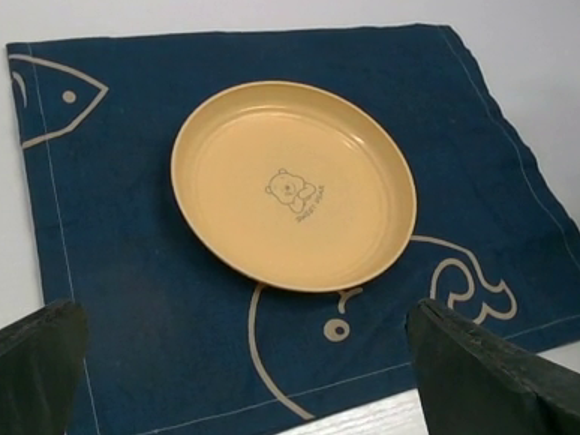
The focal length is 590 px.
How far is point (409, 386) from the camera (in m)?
0.422
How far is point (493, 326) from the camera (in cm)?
46.5
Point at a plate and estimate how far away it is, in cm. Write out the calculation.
Position in the image: (290, 182)
Endpoints: (173, 146), (412, 226)
Apparent size = sqrt((412 - 173)**2 + (226 - 146)**2) = 252 px
Physical size ~ 19.9 cm
Depth = focal length * physical size / apparent size = 590 * 19.9 / 252 = 46.6 cm
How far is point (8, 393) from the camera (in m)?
0.106
